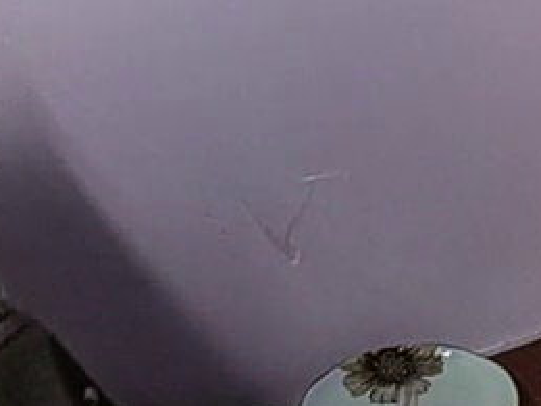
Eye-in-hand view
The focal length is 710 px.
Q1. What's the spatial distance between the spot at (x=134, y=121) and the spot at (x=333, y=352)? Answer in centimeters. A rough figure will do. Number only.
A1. 32

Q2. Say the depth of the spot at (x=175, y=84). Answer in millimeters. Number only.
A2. 635

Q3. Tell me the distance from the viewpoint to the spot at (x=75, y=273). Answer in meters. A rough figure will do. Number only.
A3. 0.67

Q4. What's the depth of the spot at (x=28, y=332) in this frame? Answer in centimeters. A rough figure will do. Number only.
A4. 17

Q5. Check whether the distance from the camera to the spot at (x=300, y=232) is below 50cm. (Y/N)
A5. N.

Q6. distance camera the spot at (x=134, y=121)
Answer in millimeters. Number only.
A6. 640

